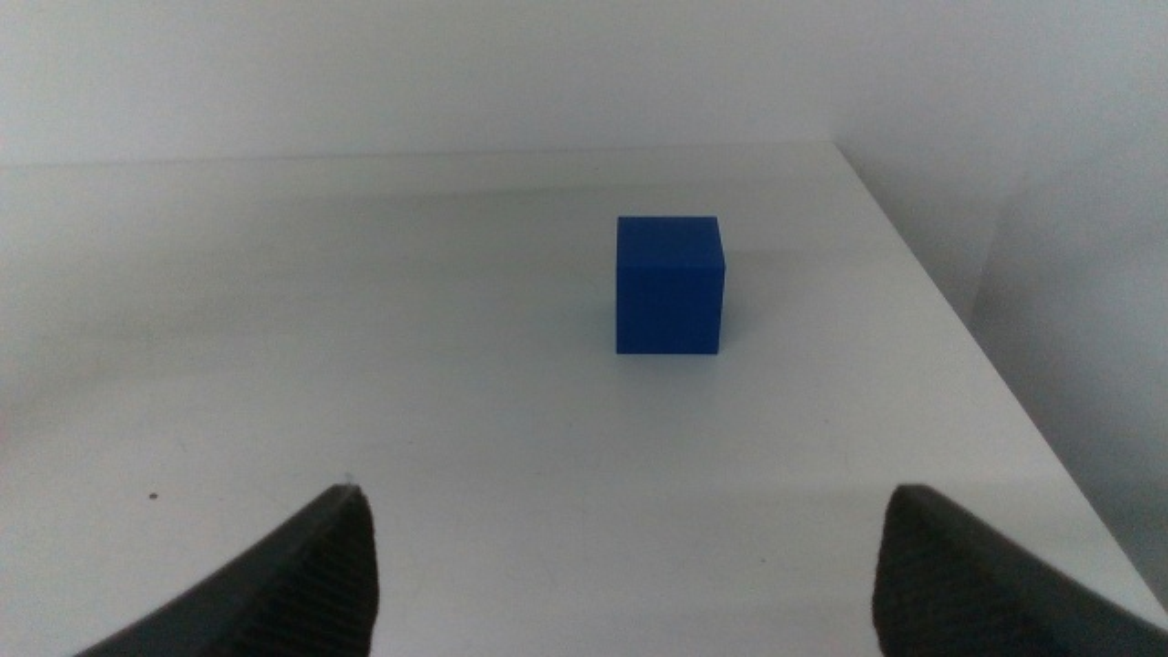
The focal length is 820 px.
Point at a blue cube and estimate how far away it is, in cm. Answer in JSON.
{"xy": [668, 283], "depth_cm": 36.9}
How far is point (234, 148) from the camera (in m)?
0.60
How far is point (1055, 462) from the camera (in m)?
0.33
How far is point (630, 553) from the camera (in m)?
0.29
